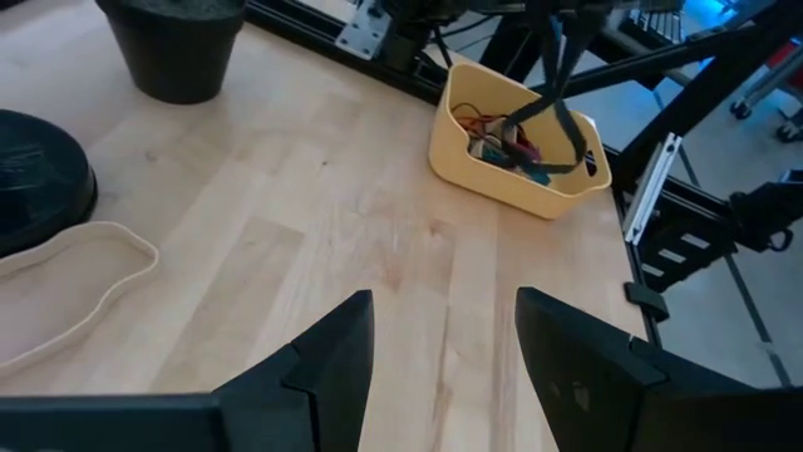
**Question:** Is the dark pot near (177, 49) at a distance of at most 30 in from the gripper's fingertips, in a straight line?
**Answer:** Yep.

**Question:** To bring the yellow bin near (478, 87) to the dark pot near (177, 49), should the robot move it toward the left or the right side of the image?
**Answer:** Left.

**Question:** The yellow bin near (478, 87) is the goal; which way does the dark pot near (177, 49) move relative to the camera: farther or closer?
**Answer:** Farther.

